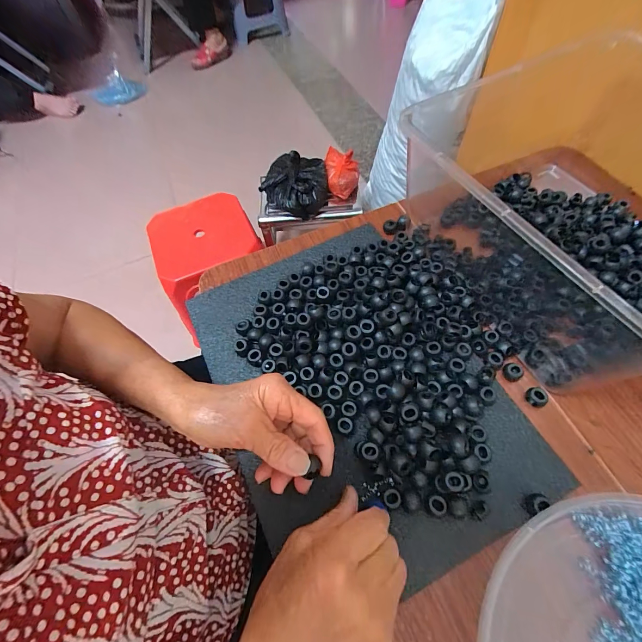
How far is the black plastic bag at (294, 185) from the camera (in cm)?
89.4
